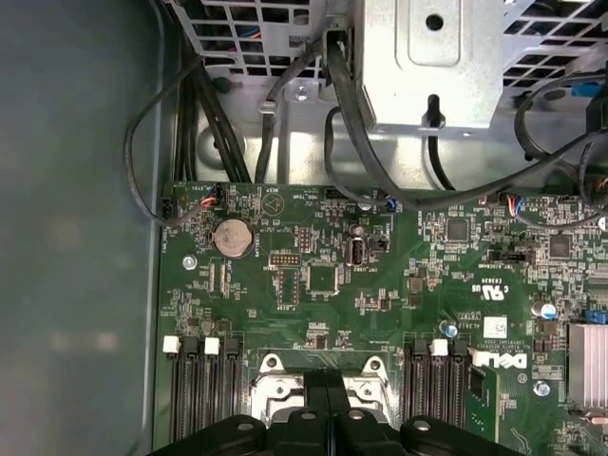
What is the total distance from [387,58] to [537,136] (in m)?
0.149

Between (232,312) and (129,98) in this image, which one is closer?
(129,98)

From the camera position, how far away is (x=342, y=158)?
22.1cm

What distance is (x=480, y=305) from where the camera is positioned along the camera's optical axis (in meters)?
0.206

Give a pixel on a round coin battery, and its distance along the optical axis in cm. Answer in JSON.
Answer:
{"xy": [233, 237], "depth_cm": 19.9}

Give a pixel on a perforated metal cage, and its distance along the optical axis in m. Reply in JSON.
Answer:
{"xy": [267, 36], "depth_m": 0.173}

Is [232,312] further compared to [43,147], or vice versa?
[232,312]

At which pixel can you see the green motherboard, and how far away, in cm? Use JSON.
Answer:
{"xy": [381, 286], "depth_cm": 20.6}

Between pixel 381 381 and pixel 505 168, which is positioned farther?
pixel 505 168

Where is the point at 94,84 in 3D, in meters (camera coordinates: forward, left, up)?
(0.140, 0.078, 0.055)

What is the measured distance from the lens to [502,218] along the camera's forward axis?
0.684ft

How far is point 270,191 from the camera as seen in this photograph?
0.679 ft

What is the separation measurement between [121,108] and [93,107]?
0.070ft

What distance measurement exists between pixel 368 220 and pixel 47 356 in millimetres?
153

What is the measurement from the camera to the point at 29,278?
10.9cm

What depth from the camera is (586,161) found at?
0.200 m

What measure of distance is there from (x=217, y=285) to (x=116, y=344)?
5.8cm

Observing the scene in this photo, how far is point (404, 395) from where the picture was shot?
0.662ft

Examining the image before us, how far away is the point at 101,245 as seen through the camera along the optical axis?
5.86 inches

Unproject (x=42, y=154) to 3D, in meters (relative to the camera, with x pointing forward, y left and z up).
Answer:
(0.113, 0.079, 0.024)
